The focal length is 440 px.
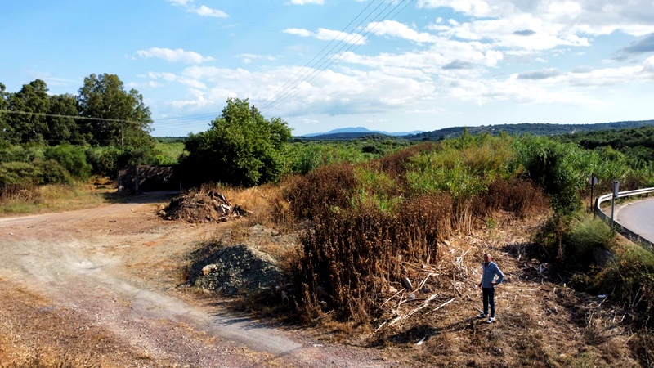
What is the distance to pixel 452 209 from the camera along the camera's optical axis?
37.4ft

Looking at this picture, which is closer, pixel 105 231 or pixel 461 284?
pixel 461 284

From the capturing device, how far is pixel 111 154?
33.2 meters

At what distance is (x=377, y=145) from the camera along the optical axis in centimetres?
6956

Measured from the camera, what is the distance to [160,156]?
117ft

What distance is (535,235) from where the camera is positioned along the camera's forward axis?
10445 millimetres

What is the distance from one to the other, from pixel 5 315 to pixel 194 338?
384 centimetres

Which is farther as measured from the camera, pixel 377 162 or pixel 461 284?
pixel 377 162

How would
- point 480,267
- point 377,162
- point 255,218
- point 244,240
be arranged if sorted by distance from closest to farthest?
point 480,267
point 244,240
point 255,218
point 377,162

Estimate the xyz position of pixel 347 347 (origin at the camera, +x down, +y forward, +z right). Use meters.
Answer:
(2.49, 6.71, 0.30)

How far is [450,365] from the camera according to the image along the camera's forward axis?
6.01 m

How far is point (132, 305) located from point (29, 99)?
4599cm

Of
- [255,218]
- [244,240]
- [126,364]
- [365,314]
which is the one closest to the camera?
[126,364]

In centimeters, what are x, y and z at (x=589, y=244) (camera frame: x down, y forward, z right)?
(126, 914, 542)

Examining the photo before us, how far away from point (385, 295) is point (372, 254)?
2.56 ft

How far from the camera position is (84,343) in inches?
272

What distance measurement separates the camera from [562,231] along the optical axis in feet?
32.5

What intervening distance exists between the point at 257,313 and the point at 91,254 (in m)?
7.27

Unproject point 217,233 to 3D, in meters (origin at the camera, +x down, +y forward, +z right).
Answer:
(1.48, 13.18, -3.26)

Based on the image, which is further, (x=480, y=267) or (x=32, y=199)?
(x=32, y=199)

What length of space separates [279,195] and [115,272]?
24.3 feet

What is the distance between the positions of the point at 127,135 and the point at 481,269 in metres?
48.9

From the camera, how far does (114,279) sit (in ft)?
34.7
